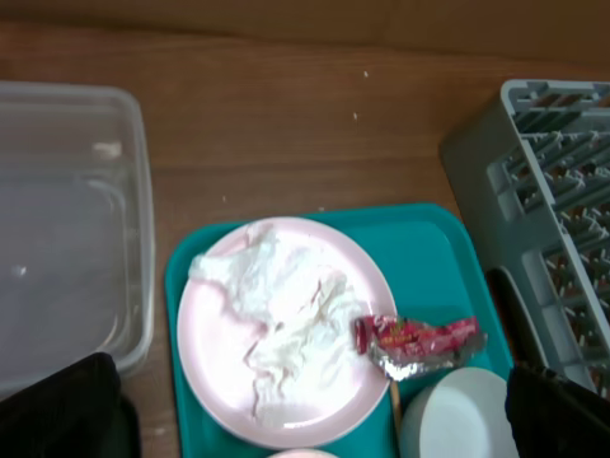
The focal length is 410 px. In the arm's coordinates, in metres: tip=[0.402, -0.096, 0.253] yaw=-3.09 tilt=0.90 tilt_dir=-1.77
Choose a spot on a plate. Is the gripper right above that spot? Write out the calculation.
Plate: at (216, 336)
Spot straight below the gripper: (215, 396)
Offset right in the image ≈ -0.003 m
Offset up in the image ≈ 0.045 m
Image right, in the arm's axes = (cos(yaw), sin(yaw)) = (cos(-3.09), sin(-3.09)) = (-0.999, -0.052)
Image up, in the arm's axes = (-sin(yaw), cos(yaw)) = (0.052, -0.999)
Move = offset right × image right + offset up × image up = -0.003 × (-0.999, -0.052) + 0.045 × (0.052, -0.999) = (0.005, -0.045) m
Goal = tip + move = (0.402, -0.096) + (0.005, -0.045) = (0.407, -0.141) m
Distance to move = √(0.005² + (-0.045)²) = 0.045 m
Lined up (within 0.02 m)? 0.045 ≥ 0.02, so no
